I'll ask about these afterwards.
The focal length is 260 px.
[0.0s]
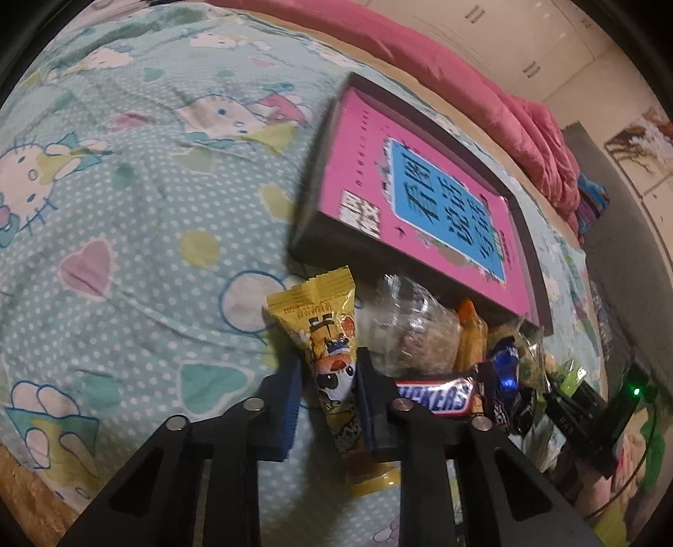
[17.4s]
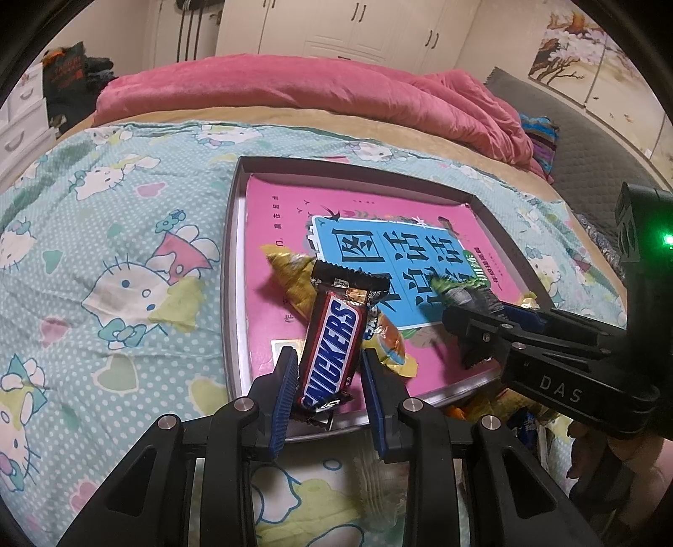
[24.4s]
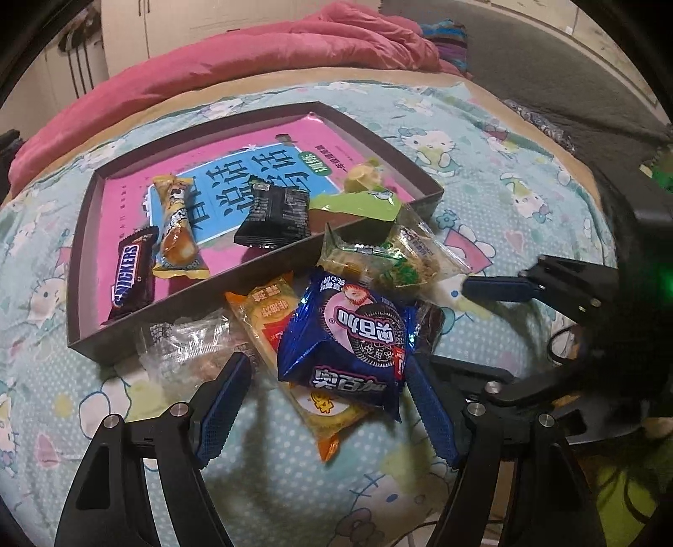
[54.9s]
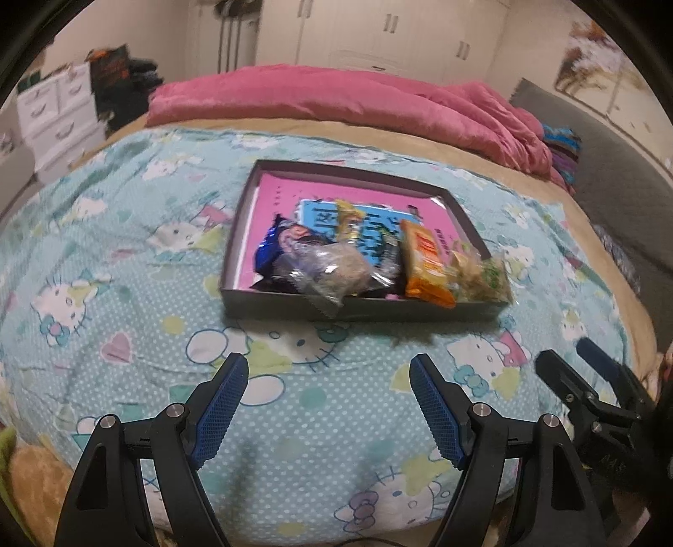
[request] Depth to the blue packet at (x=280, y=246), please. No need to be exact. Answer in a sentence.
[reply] I'd say 198mm.
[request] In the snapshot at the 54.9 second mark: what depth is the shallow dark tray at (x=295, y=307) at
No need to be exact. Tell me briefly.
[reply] Close to 206mm.
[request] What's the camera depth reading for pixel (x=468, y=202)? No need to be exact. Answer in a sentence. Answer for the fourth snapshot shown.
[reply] The depth is 421mm.
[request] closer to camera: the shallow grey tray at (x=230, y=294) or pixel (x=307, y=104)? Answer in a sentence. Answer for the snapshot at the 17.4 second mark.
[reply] It's the shallow grey tray at (x=230, y=294).
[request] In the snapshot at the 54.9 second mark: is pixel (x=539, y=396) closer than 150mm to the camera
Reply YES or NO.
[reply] NO
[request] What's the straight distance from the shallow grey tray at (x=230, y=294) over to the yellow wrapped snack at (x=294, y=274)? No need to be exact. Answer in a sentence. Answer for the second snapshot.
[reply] I'd say 38mm.
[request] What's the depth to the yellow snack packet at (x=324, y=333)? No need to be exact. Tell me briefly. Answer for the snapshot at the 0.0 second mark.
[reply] Roughly 98mm from the viewpoint.
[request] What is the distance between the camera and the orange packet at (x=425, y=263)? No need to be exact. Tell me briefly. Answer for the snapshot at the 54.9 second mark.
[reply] Roughly 210mm from the viewpoint.
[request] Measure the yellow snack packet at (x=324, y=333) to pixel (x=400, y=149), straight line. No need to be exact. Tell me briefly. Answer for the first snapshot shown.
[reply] Close to 219mm.
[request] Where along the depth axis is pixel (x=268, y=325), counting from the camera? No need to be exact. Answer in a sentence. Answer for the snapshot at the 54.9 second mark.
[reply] Pixel (x=268, y=325) sits about 214mm away.
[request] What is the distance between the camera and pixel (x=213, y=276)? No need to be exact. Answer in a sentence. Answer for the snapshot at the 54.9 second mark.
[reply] That's 229mm.
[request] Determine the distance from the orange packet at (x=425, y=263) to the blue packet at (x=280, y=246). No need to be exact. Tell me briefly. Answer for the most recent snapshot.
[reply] Approximately 121mm.
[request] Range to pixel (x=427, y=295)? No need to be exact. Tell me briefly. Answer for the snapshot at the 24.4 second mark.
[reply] 180mm, roughly.
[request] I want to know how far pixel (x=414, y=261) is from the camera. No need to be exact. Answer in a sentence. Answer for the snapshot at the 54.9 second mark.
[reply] The depth is 210mm.
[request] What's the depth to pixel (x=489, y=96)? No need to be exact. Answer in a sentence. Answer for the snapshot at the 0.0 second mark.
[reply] The depth is 479mm.
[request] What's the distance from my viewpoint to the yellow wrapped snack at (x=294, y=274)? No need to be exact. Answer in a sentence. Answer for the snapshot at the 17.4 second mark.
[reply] It's 147mm away.
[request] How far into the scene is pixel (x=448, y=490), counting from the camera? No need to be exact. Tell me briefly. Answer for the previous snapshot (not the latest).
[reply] Roughly 116mm from the viewpoint.
